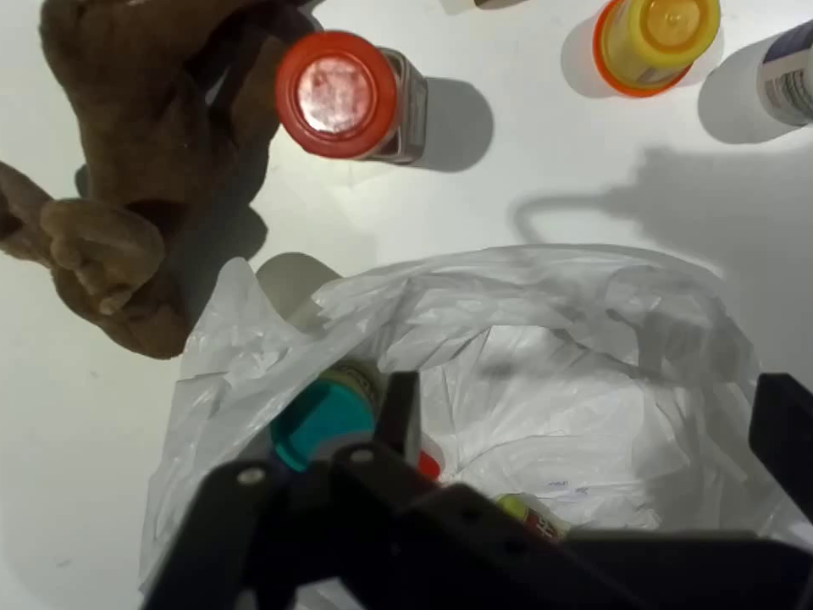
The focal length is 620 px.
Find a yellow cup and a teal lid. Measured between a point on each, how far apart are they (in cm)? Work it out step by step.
Yellow cup: at (655, 35), depth ≈ 26.3 cm
Teal lid: at (328, 413), depth ≈ 30.5 cm
Offset in the image plane ≈ 22.4 cm
Depth offset = 30.5 − 26.3 = 4.2 cm
Total distance = √(offset in the image plane² + depth offset²) = √(22.4² + 4.2²) = 22.8 cm
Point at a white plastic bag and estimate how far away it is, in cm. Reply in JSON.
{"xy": [580, 354], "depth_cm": 34.3}
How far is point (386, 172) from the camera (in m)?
0.33
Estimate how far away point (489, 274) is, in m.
0.29
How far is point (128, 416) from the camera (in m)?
0.37
